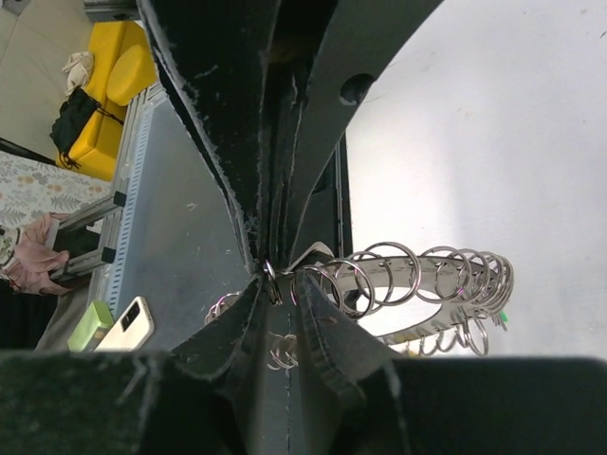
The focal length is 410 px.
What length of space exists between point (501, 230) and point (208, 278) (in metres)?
0.40

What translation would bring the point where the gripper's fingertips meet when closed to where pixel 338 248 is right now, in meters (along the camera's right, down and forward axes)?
(0.048, 0.006, 0.330)

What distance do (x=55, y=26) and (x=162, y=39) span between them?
322.4cm

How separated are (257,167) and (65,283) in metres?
0.97

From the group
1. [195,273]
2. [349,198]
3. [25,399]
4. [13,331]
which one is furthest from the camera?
[13,331]

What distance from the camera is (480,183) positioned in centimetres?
40.9

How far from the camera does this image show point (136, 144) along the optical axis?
897 millimetres

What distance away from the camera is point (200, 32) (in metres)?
0.07

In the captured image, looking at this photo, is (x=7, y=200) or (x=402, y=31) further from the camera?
(x=7, y=200)

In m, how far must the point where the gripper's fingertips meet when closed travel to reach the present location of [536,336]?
0.28

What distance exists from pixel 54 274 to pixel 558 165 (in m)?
0.95

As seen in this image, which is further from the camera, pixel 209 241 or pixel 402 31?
pixel 209 241

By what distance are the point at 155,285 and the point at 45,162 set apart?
2172 millimetres

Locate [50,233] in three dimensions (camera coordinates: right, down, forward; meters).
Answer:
(-0.600, 0.015, 0.940)

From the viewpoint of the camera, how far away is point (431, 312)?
15.48 inches

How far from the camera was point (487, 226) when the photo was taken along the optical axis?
390 mm

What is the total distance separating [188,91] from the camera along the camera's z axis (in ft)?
0.26

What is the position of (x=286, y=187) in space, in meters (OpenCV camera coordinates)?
(-0.005, -0.011, 0.111)

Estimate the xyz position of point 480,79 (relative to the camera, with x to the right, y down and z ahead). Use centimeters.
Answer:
(19.0, -16.0, 44.8)

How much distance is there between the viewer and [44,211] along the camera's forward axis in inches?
87.19

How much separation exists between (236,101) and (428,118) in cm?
42.9

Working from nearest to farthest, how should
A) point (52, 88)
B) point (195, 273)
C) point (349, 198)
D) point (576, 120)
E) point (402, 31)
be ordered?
point (402, 31) → point (576, 120) → point (349, 198) → point (195, 273) → point (52, 88)

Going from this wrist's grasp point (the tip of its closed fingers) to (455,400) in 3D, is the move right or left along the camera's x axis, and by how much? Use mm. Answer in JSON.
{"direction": "right", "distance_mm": 19}

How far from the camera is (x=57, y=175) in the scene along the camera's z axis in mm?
2302

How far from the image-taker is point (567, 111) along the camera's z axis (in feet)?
1.26

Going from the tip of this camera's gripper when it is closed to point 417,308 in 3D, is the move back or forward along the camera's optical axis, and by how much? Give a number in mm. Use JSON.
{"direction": "forward", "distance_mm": 253}
